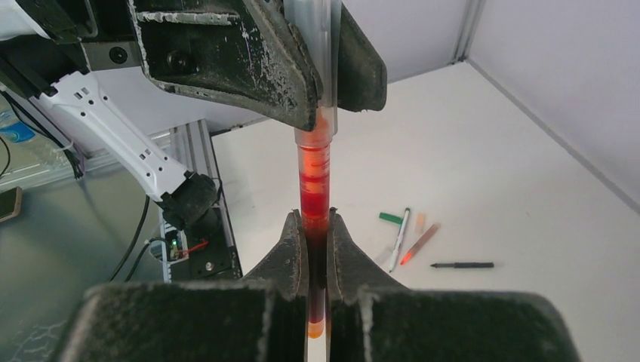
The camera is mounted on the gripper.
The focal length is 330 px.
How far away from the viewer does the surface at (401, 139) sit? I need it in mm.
733 millimetres
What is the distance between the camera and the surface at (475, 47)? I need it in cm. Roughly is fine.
88 centimetres
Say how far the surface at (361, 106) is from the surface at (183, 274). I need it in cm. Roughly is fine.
57 centimetres
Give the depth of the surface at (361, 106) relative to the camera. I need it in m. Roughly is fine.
0.09 metres
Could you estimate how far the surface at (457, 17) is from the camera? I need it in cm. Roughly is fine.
85 centimetres
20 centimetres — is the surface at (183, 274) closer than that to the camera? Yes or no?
no
